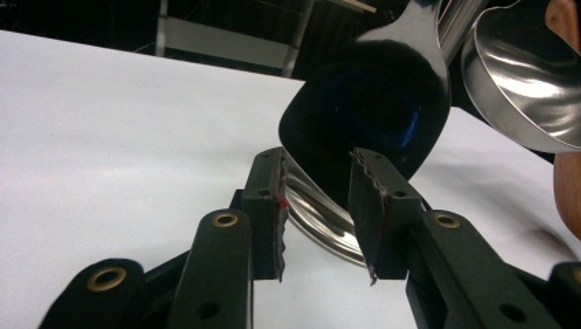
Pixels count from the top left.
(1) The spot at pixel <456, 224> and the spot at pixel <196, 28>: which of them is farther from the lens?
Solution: The spot at pixel <196, 28>
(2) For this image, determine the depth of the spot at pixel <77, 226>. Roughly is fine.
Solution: 140 millimetres
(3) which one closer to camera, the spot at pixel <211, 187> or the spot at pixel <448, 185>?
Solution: The spot at pixel <211, 187>
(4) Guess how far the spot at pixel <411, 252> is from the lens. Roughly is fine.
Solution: 73 millimetres
